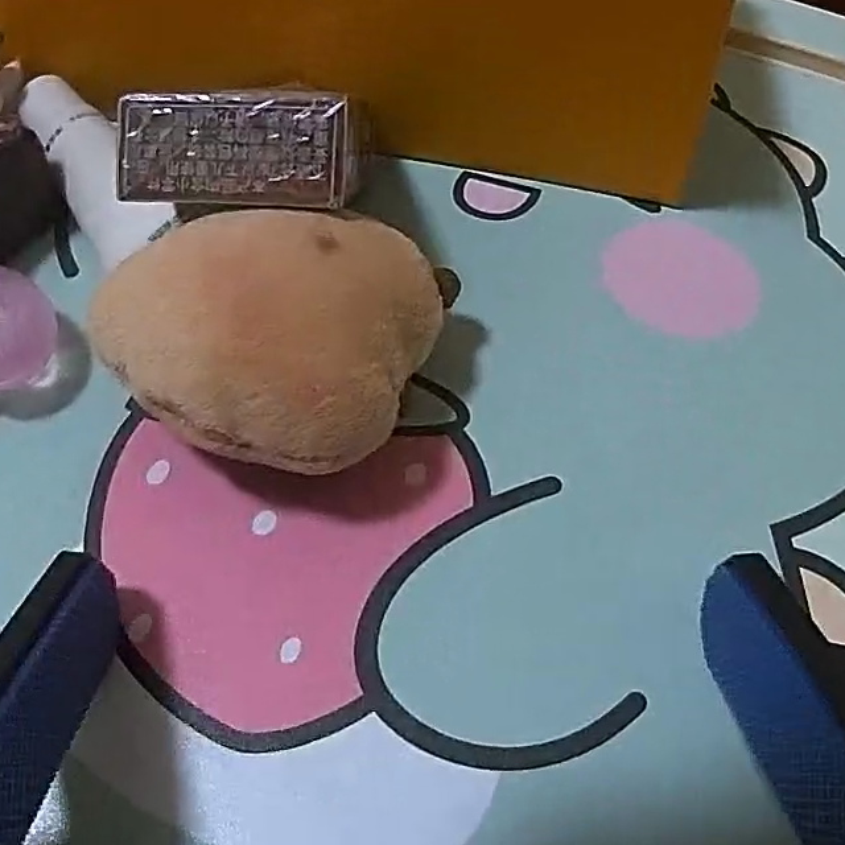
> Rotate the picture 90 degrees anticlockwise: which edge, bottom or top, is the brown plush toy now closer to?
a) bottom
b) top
a
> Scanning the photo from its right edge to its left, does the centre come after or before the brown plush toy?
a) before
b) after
a
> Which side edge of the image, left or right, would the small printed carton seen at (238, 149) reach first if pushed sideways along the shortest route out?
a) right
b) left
b
